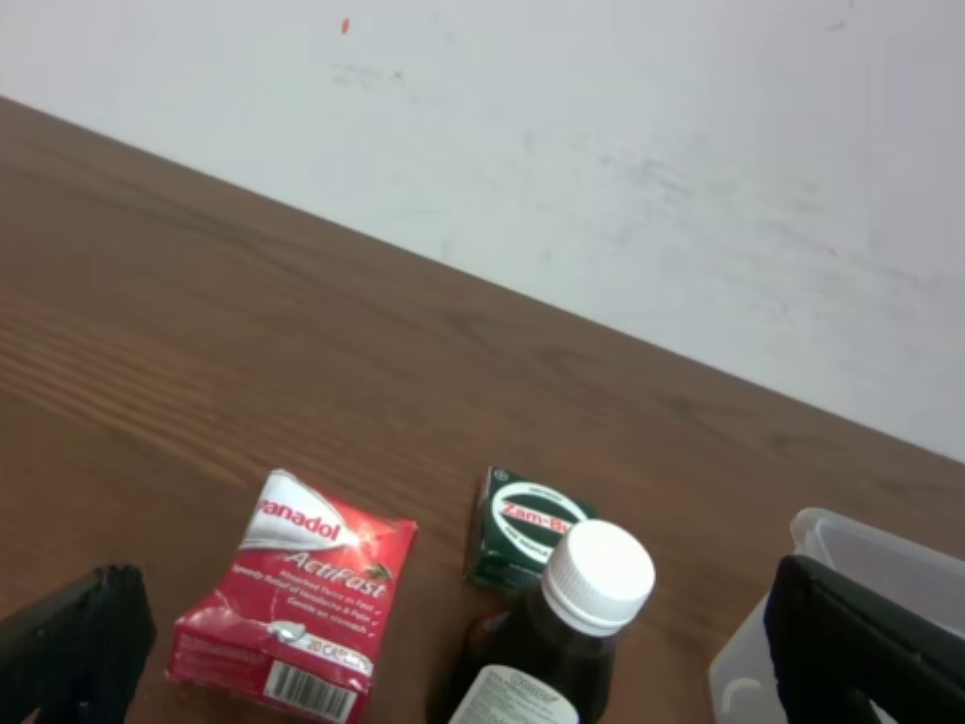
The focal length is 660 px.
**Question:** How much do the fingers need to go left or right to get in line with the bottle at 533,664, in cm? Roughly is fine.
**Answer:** 3 cm to the right.

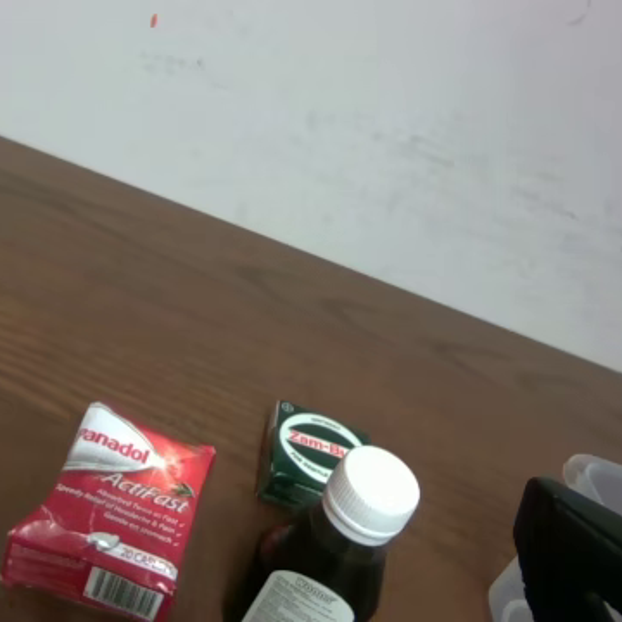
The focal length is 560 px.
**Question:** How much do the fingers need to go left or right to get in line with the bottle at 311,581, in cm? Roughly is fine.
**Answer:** 3 cm to the right.

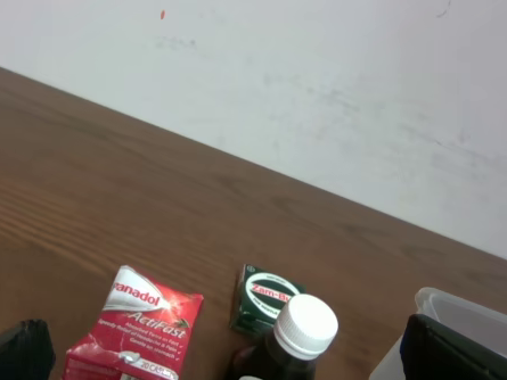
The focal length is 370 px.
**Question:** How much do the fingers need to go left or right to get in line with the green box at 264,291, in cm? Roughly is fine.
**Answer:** 4 cm to the right.

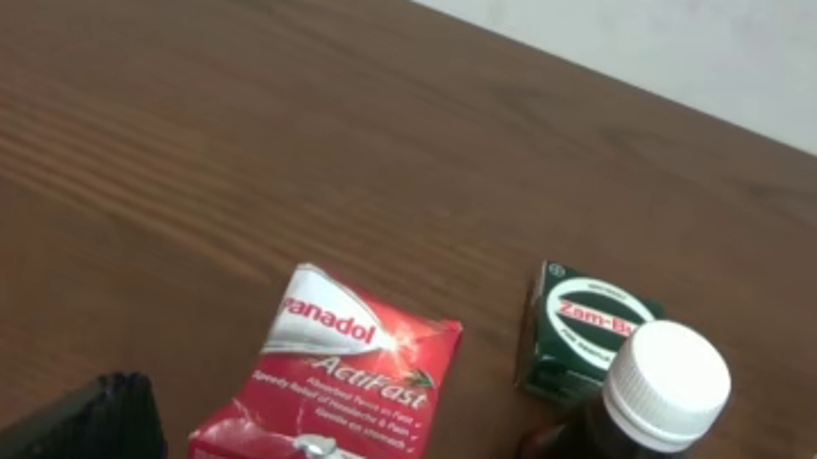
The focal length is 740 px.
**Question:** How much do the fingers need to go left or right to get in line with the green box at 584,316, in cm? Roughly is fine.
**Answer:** 4 cm to the right.

